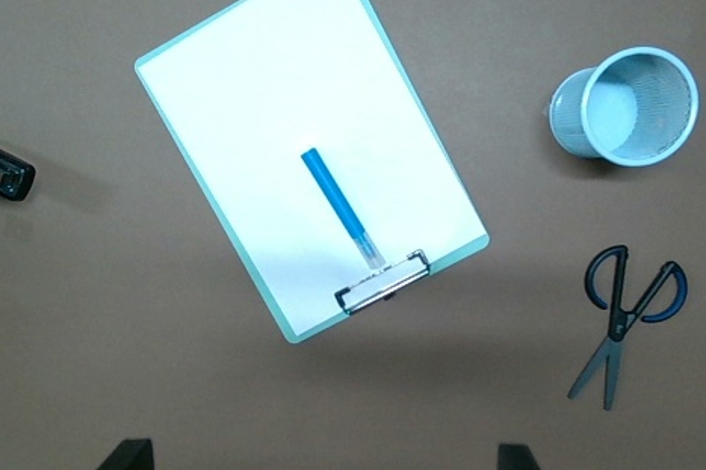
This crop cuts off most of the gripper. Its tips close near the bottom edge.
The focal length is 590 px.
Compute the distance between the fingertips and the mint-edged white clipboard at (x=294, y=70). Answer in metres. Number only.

0.444

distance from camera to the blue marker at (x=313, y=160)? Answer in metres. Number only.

0.541

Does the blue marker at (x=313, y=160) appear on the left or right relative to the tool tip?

left

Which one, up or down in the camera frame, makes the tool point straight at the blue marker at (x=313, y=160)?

up

